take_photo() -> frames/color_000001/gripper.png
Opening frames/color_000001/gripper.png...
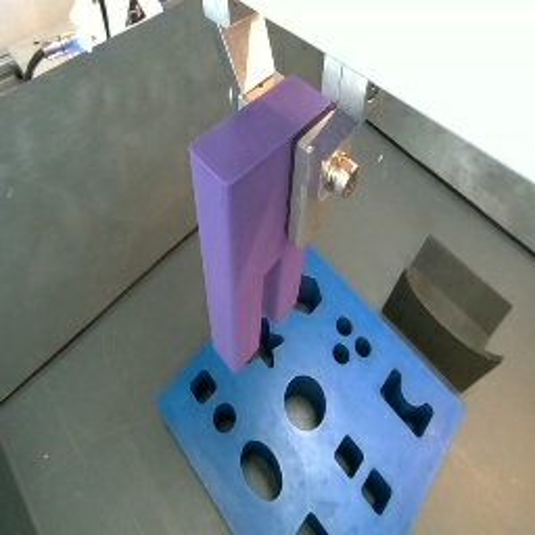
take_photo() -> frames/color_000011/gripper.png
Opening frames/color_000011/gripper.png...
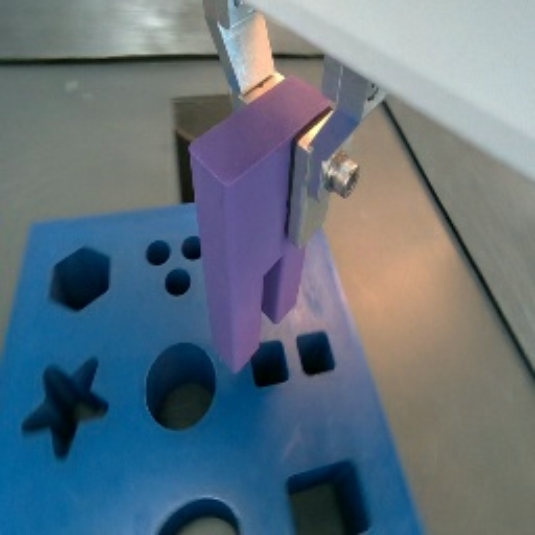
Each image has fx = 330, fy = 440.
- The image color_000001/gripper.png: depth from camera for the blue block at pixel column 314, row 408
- 36.9 cm
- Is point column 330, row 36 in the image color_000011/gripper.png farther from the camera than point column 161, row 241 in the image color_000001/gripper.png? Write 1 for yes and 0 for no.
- 0
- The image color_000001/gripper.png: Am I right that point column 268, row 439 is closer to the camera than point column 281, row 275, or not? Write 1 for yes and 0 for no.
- 0
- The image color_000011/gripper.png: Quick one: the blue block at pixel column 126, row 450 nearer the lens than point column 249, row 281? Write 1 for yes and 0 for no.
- 0
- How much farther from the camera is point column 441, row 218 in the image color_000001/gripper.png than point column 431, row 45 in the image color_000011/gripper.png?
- 45.1 cm
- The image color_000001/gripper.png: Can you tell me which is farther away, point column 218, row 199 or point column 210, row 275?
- point column 210, row 275
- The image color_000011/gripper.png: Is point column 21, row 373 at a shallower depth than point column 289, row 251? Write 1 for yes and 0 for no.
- 0
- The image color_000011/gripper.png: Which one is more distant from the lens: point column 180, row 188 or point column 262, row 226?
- point column 180, row 188
